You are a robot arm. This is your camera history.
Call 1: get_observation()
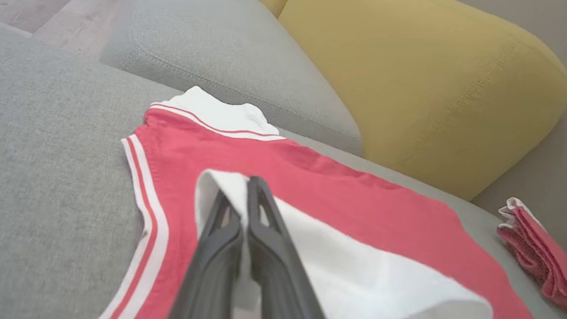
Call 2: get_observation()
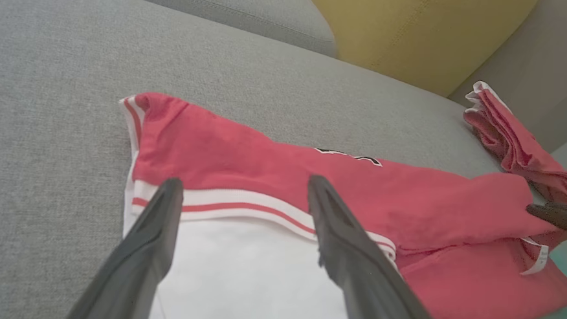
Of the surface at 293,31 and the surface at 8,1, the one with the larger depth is the surface at 293,31.
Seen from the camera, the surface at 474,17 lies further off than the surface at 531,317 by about 0.40 m.
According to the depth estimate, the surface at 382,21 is 0.69 m from the camera.
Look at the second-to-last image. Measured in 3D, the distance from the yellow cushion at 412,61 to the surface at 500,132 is 0.24 m.
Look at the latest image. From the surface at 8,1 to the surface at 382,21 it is 0.65 m.
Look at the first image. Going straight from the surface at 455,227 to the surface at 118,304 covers 0.42 m.
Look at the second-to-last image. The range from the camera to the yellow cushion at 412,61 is 0.77 m.
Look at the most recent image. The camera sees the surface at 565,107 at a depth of 0.71 m.
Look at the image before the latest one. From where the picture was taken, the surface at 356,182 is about 0.39 m away.
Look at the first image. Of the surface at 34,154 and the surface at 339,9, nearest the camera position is the surface at 34,154.
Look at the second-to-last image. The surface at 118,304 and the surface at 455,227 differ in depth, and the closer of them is the surface at 118,304.
